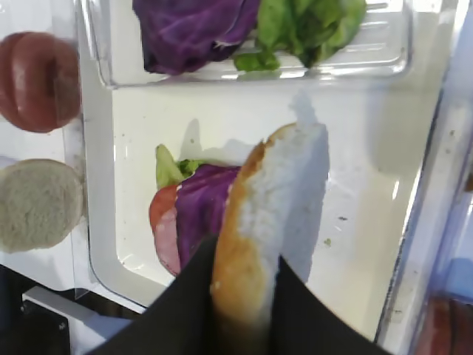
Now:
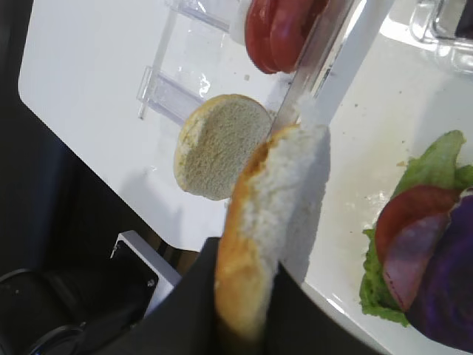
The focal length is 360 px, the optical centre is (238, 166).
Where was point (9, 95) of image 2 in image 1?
out of view
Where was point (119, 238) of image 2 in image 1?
[23, 298]
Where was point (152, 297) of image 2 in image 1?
[70, 336]
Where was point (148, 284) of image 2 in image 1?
[60, 327]
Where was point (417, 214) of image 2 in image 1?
[161, 211]
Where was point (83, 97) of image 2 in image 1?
out of view
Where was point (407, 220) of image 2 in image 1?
[158, 217]
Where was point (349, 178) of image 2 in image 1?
[143, 190]
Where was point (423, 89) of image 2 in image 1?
[155, 109]
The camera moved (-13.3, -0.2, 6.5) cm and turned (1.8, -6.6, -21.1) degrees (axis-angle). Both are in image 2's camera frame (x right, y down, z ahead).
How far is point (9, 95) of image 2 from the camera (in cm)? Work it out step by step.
Match in image 1: out of view, so can't triangulate
Depth by eye ≈ 60.1 cm
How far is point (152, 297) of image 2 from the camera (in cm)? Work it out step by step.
Match in image 1: (70, 336)
Lens distortion: small
With the camera's turn undone = (70, 336) rotated by (-1.8, 6.6, 21.1) degrees = (67, 278)
Parallax in x = 67 − 152 = -85 px
Pixels from centre = 67 − 238 = -171 px
Depth = (focal length × move right − pixels from centre × move ahead) ÷ parallax = (360 × (-13.3) − (-171) × 6.5) ÷ (-85) = (-4788 − (-1111.5)) ÷ (-85) = -3676.5 ÷ (-85) = 43.3 cm
